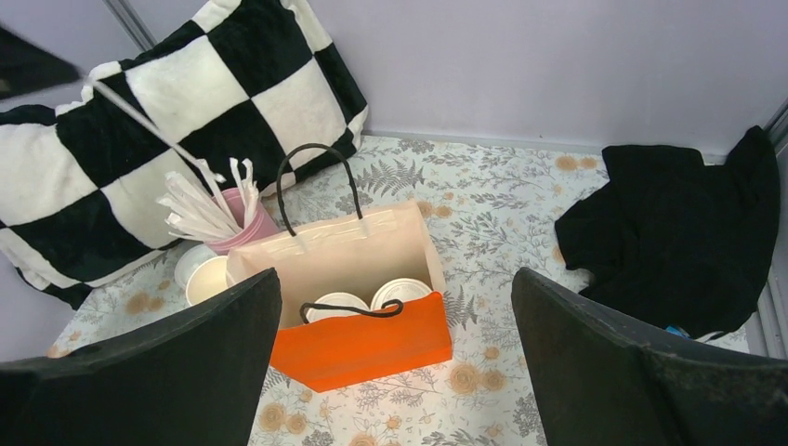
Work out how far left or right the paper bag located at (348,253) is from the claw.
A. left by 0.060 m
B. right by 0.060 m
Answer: A
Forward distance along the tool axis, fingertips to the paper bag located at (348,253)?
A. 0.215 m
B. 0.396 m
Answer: A
